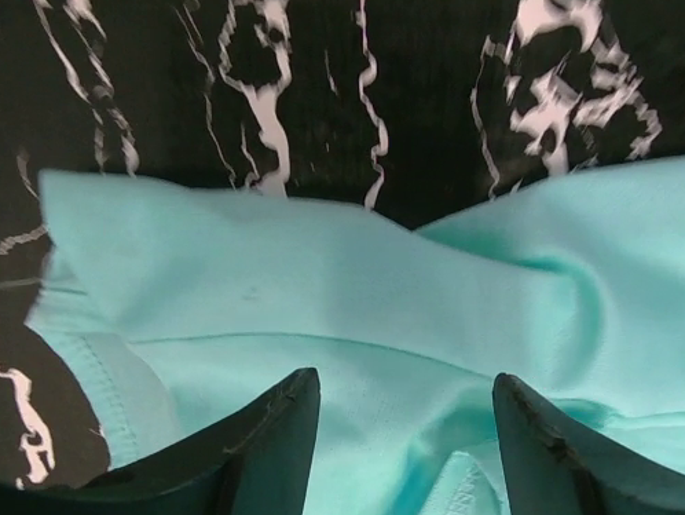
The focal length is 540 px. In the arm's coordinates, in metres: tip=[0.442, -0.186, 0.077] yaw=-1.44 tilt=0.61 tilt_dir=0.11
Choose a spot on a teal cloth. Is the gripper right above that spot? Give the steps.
Teal cloth: pixel (669, 298)
Where the gripper would land: (405, 338)
Offset right in the image ≈ 0.094 m
Offset up in the image ≈ 0.017 m
Image right, in the arm's axes = (cos(yaw), sin(yaw)) = (cos(-1.44), sin(-1.44)) = (0.130, -0.991)
Image up, in the arm's axes = (-sin(yaw), cos(yaw)) = (0.991, 0.130)
Move = offset right × image right + offset up × image up = 0.094 × (0.130, -0.991) + 0.017 × (0.991, 0.130) = (0.029, -0.091) m
Goal = tip + move = (0.442, -0.186) + (0.029, -0.091) = (0.471, -0.277) m
Distance to move = √(0.029² + (-0.091)²) = 0.096 m
Lined up (within 0.02 m)? 0.096 ≥ 0.02, so no
